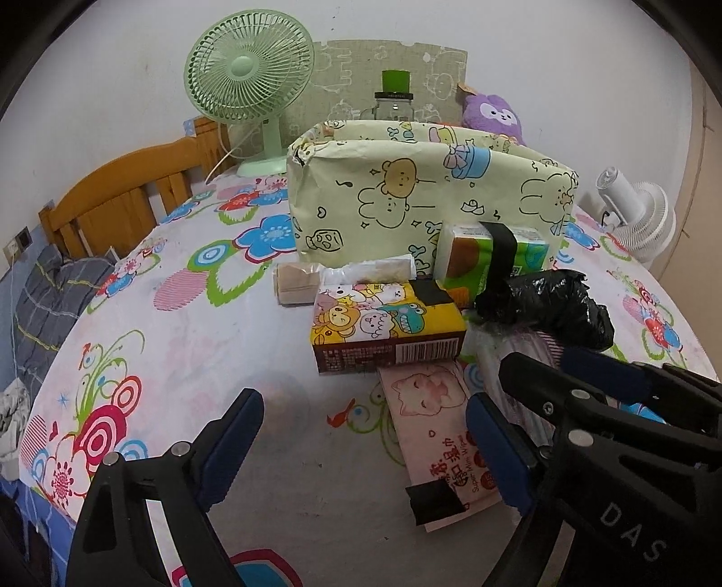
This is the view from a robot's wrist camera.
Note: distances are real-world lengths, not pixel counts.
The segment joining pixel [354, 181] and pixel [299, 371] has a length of 4.2 inches.
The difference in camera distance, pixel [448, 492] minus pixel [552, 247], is -3.3 inches.
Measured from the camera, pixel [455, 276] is 6.2 inches away.
